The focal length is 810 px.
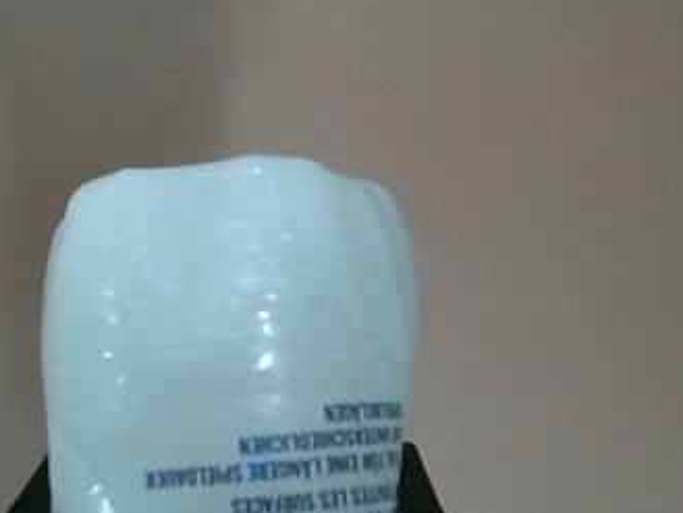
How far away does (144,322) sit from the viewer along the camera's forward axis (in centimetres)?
12.2

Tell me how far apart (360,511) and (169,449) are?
3.0 cm

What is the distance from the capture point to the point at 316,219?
13.1 cm

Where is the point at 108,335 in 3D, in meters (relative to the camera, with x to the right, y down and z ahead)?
(-0.035, 0.012, 0.121)

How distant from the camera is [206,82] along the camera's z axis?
0.28 meters

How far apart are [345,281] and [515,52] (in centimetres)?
19.9

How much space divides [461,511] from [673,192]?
6.25 inches

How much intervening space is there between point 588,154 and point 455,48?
0.07 metres

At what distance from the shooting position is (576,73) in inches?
12.17

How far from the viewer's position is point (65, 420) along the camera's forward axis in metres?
0.12

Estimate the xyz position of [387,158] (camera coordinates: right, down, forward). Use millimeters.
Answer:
(17, -37, 302)

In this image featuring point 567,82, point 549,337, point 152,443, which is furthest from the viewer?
point 549,337

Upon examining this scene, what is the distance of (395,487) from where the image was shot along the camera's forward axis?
0.13 m

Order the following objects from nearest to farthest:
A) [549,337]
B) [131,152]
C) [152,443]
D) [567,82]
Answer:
[152,443] → [131,152] → [567,82] → [549,337]

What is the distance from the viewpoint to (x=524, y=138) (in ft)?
1.02

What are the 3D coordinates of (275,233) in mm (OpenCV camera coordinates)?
(-11, -4, 127)

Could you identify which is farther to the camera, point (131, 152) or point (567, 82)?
point (567, 82)

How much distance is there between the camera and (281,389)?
0.400 feet

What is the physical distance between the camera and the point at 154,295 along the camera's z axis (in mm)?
123

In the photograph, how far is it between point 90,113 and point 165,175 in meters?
0.16

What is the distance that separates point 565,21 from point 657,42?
1.54 inches

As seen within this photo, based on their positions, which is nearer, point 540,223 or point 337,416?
point 337,416

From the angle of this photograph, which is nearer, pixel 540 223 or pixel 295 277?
pixel 295 277
